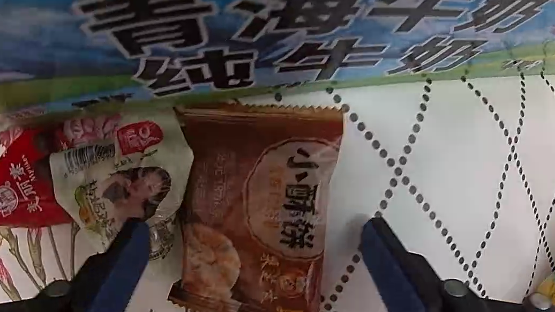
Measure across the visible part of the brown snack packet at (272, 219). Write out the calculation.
Real size ≈ 5.4 cm
Endpoints: (181, 214), (325, 222)
Apparent size = √((325 - 181)² + (222 - 214)²) = 144 px
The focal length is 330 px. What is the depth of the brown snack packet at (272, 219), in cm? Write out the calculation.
Depth = focal length × real size / apparent size = 330 × 5.4 / 144 = 12.4 cm
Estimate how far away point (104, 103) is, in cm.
10.8
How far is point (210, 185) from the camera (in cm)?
12.2
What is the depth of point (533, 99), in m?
0.12
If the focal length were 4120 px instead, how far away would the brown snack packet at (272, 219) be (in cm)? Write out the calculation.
Depth = focal length × real size / apparent size = 4120 × 5.4 / 144 = 154.5 cm
